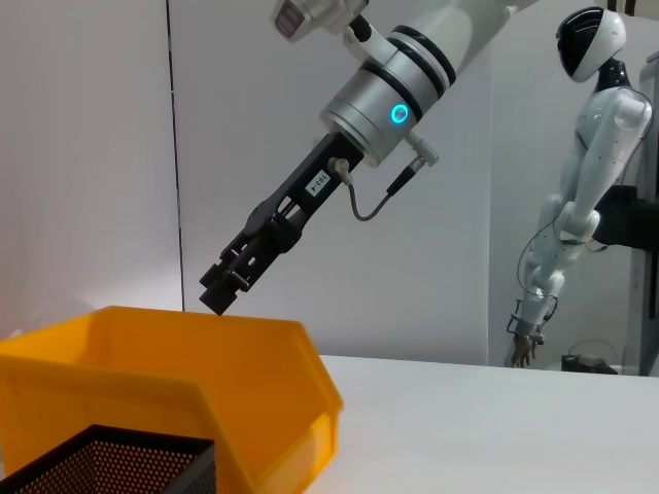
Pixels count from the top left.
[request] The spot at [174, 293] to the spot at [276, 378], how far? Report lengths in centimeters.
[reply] 38.9 centimeters
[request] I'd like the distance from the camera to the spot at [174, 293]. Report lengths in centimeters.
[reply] 83.5 centimeters
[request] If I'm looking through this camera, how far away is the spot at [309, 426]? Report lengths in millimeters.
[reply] 471 millimeters
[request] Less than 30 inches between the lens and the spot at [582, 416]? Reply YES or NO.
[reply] YES
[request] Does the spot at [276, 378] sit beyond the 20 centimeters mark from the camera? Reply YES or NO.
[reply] YES
